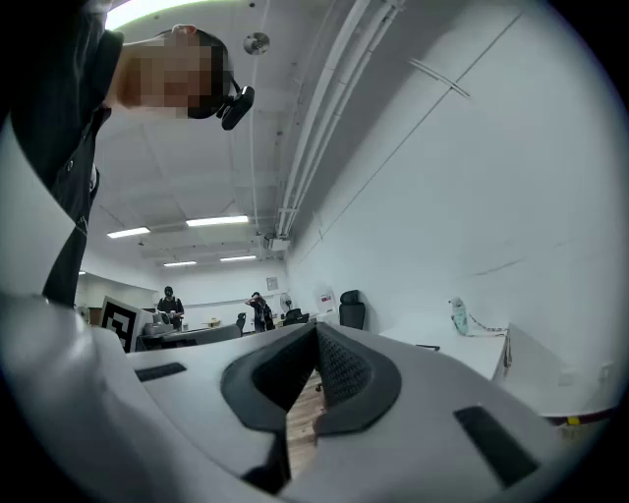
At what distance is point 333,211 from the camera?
2.19 m

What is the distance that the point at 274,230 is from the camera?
4366mm

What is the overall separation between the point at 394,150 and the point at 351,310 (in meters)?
1.78

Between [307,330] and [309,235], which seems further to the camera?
[309,235]

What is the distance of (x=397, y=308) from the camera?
4.001ft

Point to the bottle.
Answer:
[458,316]

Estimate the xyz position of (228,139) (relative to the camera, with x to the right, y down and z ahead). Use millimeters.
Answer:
(-1478, -1888, 1948)

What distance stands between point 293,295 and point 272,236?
2.74 meters

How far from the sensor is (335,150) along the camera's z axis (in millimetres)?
1925

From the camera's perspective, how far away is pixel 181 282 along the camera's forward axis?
5.13 meters

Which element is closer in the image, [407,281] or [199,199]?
[407,281]

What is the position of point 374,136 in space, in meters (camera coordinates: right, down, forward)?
(0.597, -1.151, 1.216)

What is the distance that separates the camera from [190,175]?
2.26m

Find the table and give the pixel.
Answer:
(462,352)

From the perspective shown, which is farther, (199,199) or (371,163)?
(199,199)

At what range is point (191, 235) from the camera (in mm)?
3892

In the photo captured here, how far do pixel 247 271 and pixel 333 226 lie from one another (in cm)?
529.5

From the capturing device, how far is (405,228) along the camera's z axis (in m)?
1.10

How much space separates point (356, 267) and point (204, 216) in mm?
4049
